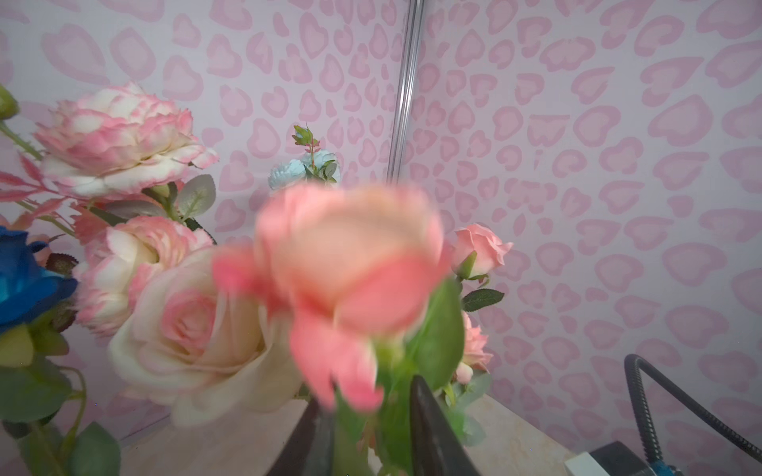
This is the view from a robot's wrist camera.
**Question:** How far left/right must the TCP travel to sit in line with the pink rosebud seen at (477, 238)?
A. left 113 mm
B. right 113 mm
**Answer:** B.

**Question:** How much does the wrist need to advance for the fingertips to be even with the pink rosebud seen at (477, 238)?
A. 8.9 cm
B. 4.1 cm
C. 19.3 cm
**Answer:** C.

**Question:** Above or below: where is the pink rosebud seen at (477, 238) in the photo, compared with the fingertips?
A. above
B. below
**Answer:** A.

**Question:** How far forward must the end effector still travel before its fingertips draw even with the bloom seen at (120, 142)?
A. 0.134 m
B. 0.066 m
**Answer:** B.

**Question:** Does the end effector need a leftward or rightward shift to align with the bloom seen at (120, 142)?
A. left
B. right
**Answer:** A.

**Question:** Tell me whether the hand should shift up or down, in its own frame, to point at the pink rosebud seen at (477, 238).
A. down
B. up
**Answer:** A.

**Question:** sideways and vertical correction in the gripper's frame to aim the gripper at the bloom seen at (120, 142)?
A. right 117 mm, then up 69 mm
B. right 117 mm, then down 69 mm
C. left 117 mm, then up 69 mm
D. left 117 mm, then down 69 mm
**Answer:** C.

